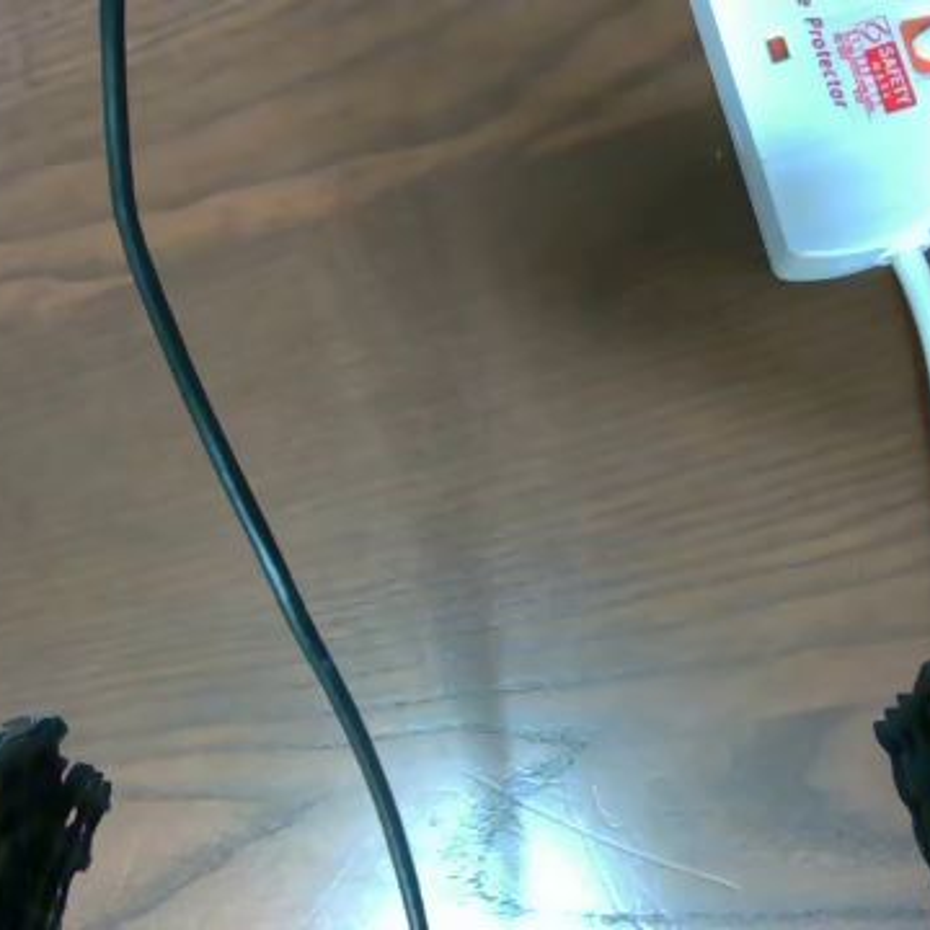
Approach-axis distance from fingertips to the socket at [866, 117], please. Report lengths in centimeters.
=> 16.3 cm
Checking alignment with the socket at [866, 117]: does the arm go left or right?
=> right
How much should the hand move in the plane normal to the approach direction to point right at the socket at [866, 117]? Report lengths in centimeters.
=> right: 10.7 cm; up: 6.3 cm
